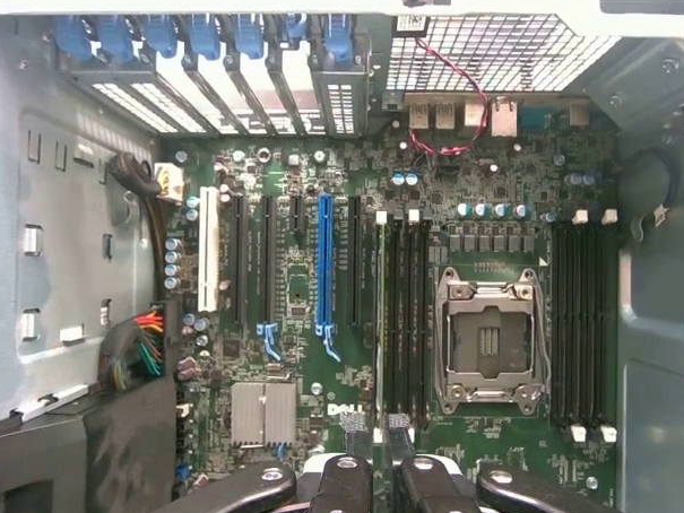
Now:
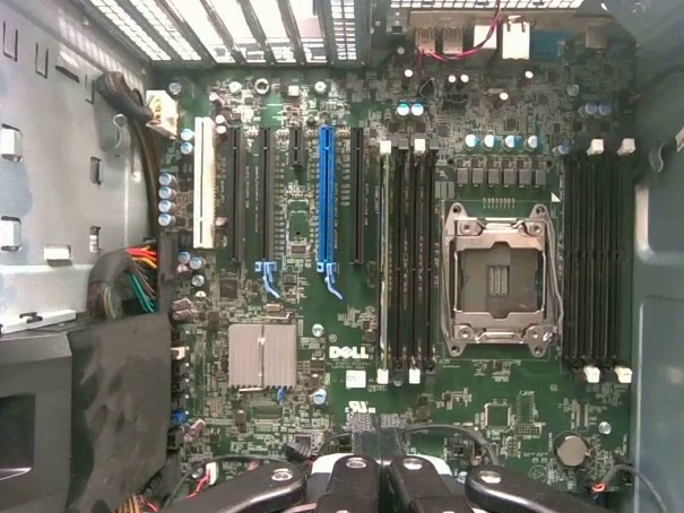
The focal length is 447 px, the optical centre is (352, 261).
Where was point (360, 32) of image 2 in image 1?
[357, 110]
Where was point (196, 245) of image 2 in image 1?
[200, 309]
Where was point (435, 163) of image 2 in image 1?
[429, 229]
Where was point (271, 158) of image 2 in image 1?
[273, 224]
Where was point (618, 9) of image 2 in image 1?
[598, 98]
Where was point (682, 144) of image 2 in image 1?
[660, 220]
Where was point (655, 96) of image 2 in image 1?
[635, 170]
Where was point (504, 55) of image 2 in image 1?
[493, 134]
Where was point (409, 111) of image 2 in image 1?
[404, 180]
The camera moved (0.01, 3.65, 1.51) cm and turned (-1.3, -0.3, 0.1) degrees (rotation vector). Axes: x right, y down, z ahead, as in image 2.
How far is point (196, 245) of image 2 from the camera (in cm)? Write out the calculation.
Match in image 1: (200, 309)
Lens distortion: small
Without the rotation = (200, 309) rotated by (1.3, 0.3, -0.1) degrees = (203, 299)
Parallax in y = 299 - 245 = 54 px
Pixels from centre = 299 - 261 = 38 px
Depth = (focal length · move down - pixels from centre · move ahead) / parallax = (447 · 3.65 - 38 · 1.51) / 54 = (1631.55 - 57.38) / 54 = 1574.17 / 54 = 29.2 cm
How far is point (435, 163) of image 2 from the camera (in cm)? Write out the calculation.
Match in image 1: (429, 229)
Lens distortion: small
Without the rotation = (429, 229) rotated by (1.3, 0.3, -0.1) degrees = (431, 219)
Parallax in y = 219 - 163 = 56 px
Pixels from centre = 219 - 261 = -42 px
Depth = (focal length · move down - pixels from centre · move ahead) / parallax = (447 · 3.65 - (-42) · 1.51) / 56 = (1631.55 - (-63.42)) / 56 = 1694.97 / 56 = 30.3 cm
